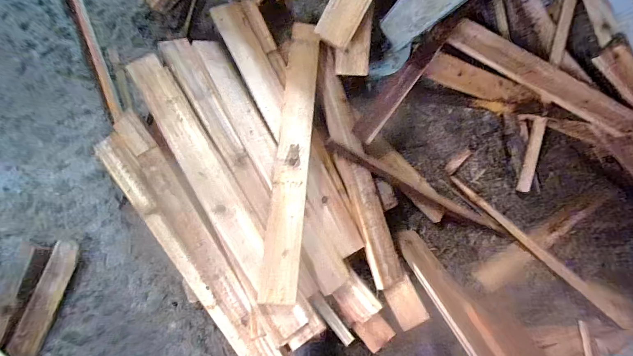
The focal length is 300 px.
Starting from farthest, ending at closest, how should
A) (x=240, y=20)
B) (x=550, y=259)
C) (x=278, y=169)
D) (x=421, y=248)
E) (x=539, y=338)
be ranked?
(x=539, y=338)
(x=550, y=259)
(x=421, y=248)
(x=240, y=20)
(x=278, y=169)

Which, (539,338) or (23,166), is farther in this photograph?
(539,338)

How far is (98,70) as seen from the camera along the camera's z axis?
540 mm

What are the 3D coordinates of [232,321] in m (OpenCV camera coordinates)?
(-0.148, 0.253, 0.529)

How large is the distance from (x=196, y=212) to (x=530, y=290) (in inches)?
29.14

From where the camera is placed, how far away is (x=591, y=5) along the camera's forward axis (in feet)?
1.958

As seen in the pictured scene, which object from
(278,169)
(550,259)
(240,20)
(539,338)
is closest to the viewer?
(278,169)

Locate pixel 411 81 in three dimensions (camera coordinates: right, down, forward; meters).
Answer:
(0.175, -0.179, 0.557)

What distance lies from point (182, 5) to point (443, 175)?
611mm

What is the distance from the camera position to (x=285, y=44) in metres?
0.584

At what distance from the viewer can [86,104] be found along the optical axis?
582 millimetres

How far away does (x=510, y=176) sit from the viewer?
0.688 meters

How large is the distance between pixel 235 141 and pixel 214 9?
0.235 meters

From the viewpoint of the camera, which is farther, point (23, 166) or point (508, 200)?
point (508, 200)

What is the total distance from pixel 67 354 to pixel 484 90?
1.034m

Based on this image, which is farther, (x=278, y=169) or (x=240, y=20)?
(x=240, y=20)

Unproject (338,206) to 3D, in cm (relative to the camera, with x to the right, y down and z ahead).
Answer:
(3.9, 5.0, 52.3)

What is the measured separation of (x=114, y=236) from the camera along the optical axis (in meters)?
0.641

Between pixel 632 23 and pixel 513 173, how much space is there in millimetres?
318

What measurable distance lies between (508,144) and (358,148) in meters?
0.367

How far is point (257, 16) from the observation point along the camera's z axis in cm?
55.0

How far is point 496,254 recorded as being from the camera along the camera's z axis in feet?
2.331

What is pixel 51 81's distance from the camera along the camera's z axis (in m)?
0.554
